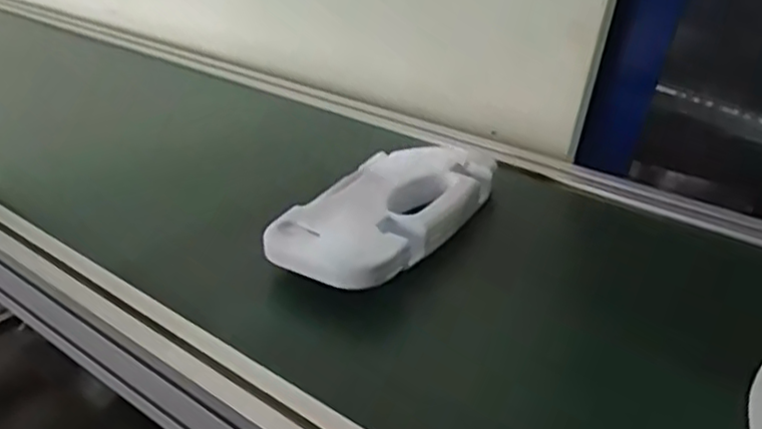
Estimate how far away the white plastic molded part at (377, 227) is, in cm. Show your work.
Edge pixels: (294, 273), (483, 152)
True span ~ 21.1 cm
Apparent span = sqrt((483 - 294)**2 + (273 - 152)**2) = 224 px
Focal length ~ 720 px
Depth = focal length * true span / apparent span = 720 * 21.1 / 224 = 67.8 cm
